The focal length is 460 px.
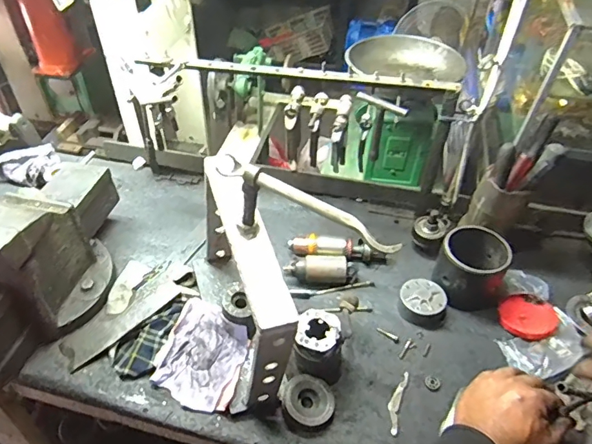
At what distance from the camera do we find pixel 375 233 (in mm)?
1027

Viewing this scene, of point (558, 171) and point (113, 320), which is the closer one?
point (113, 320)

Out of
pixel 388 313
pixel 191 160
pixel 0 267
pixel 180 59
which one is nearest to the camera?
pixel 0 267

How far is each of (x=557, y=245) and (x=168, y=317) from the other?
0.788 metres

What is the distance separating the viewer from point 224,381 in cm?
75.4

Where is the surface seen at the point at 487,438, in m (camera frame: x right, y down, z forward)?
(0.223, 0.256, 0.572)

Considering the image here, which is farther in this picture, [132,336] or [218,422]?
[132,336]

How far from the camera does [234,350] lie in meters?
0.782

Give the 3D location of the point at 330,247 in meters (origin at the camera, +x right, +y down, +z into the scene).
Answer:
(0.066, 0.051, 0.927)

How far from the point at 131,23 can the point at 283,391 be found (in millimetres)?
860

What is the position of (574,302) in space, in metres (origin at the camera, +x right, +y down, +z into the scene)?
(0.498, 0.145, 0.890)

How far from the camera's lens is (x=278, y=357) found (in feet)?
2.036

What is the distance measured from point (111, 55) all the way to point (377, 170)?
70.3 centimetres

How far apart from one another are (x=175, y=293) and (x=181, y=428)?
23.5cm

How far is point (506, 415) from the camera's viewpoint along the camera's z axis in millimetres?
588

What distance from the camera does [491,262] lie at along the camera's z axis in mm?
889

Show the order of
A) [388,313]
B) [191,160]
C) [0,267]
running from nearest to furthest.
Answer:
[0,267] → [388,313] → [191,160]

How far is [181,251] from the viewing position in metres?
0.973

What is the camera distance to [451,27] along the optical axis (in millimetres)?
2618

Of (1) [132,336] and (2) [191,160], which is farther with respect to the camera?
(2) [191,160]

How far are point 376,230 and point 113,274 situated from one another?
1.859 feet

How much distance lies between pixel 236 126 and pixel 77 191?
65.5cm

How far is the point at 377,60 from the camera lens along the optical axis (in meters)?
1.110
